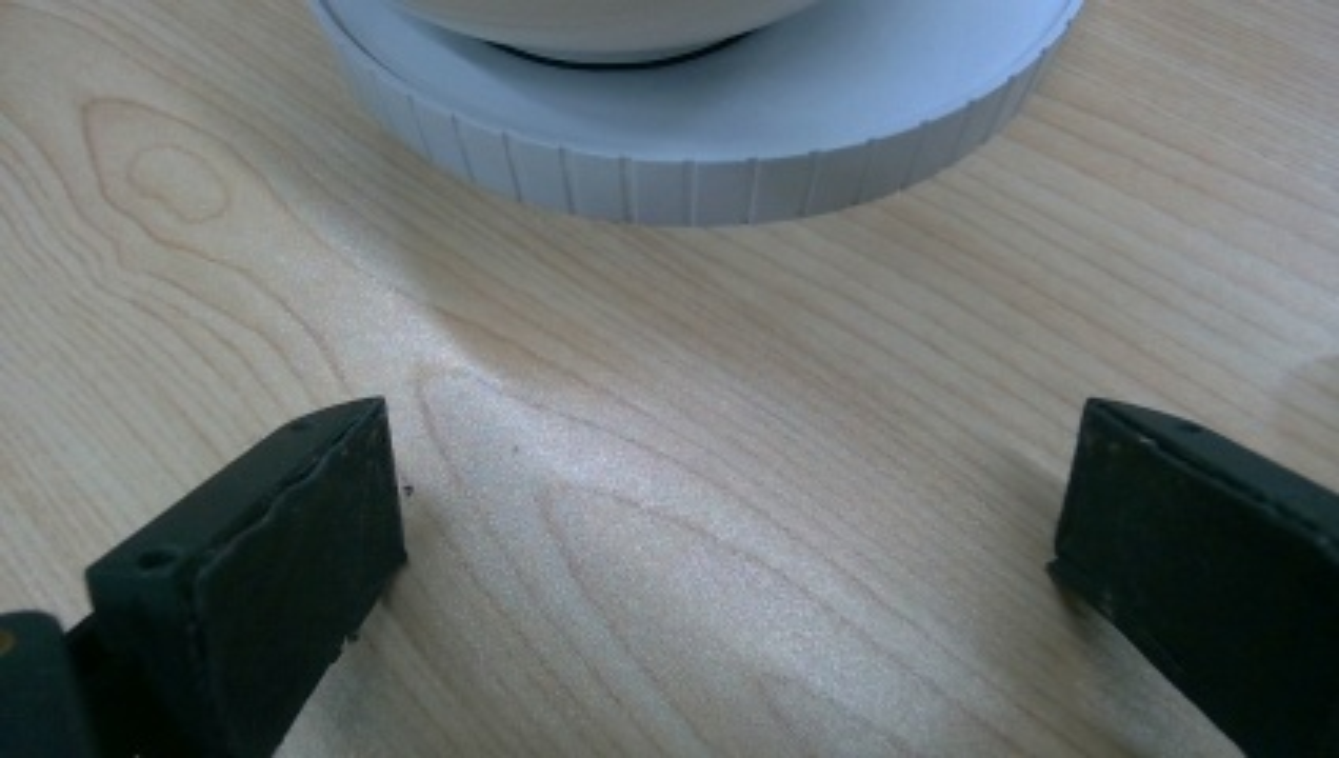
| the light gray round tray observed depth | 11.6 centimetres |
